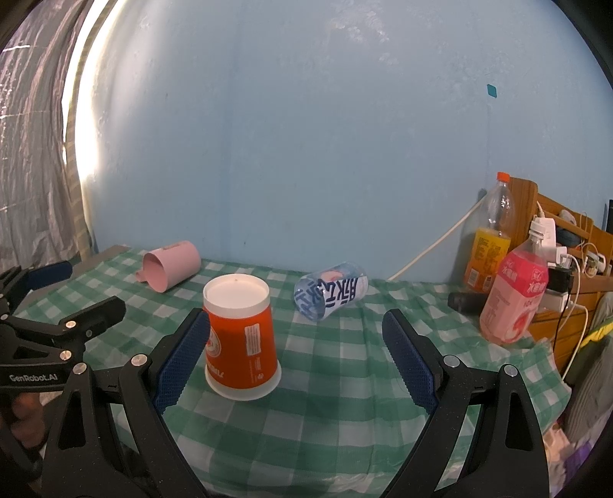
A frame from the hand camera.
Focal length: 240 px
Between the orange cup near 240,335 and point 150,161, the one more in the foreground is the orange cup near 240,335.
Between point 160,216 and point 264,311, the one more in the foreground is point 264,311.
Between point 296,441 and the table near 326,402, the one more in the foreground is point 296,441.
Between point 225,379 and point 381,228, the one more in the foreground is point 225,379.
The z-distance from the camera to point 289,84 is 38.2 centimeters.
